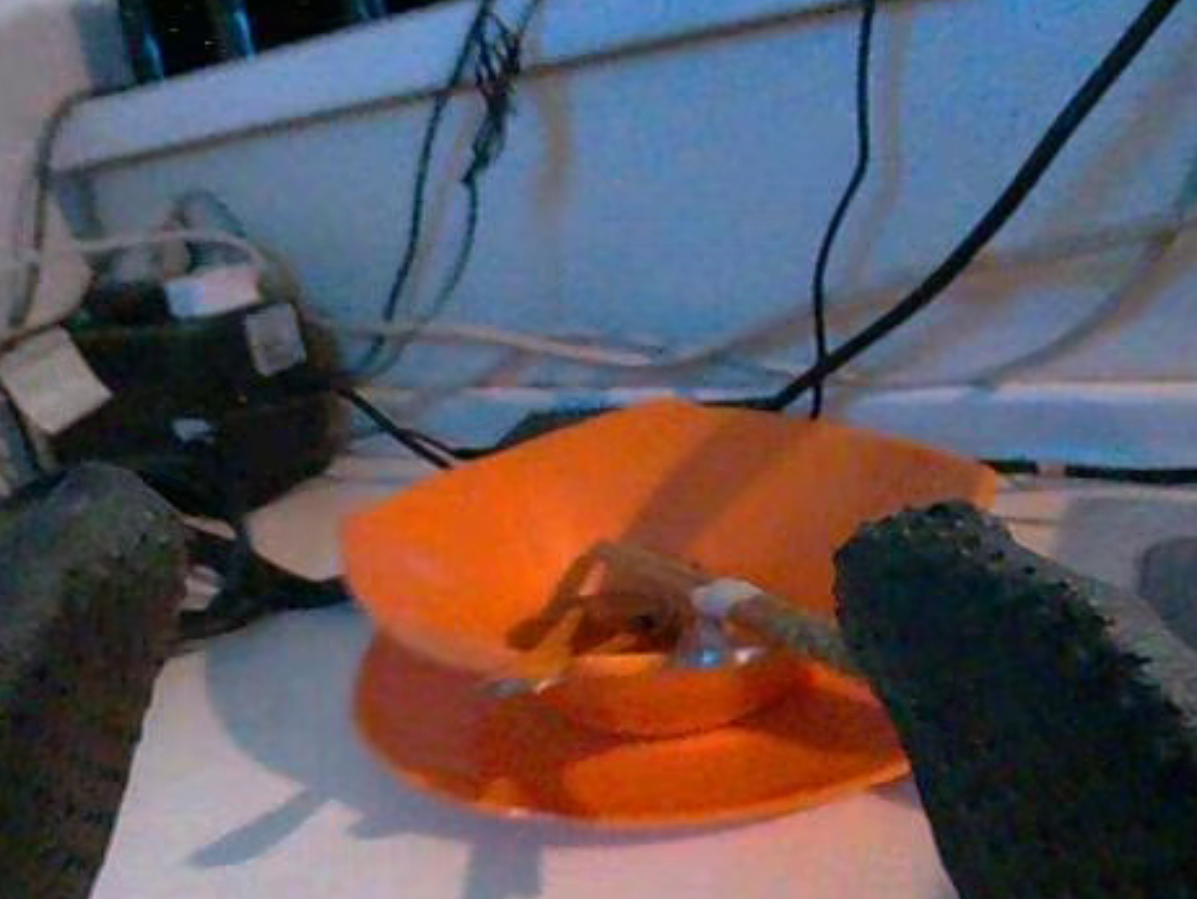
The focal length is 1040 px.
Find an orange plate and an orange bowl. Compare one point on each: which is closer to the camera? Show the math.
Orange plate: at (492, 754), depth ≈ 31.4 cm
Orange bowl: at (746, 494), depth ≈ 39.3 cm
Depths: 31.4 < 39.3
Closer to the camera: orange plate
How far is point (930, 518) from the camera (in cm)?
9.3
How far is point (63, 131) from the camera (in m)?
0.693
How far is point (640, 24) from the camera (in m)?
0.455
